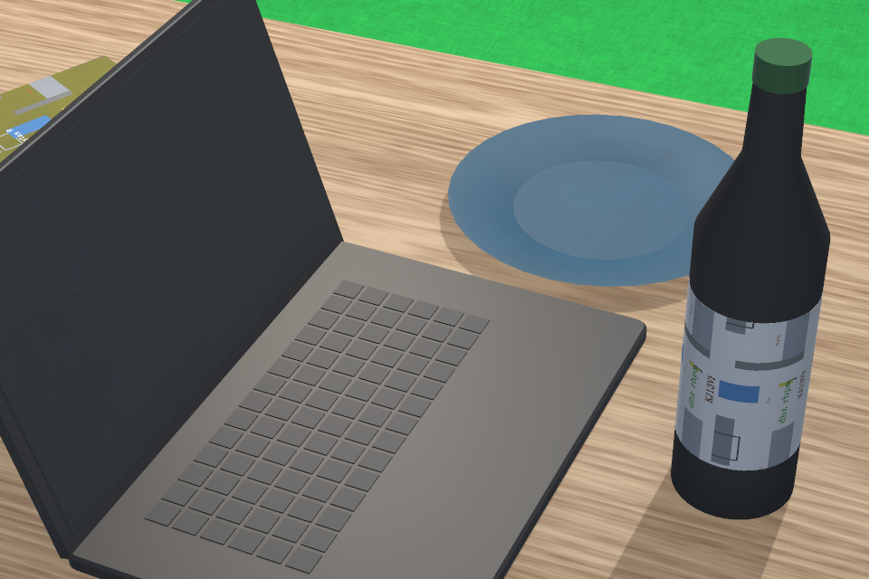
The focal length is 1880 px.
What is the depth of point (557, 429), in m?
1.19
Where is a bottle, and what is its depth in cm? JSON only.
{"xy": [753, 307], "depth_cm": 104.2}
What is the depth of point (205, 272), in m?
1.21
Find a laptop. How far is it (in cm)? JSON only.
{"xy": [263, 346], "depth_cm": 125.6}
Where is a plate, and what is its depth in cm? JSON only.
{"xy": [587, 198], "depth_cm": 141.0}
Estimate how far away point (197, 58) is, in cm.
121.0
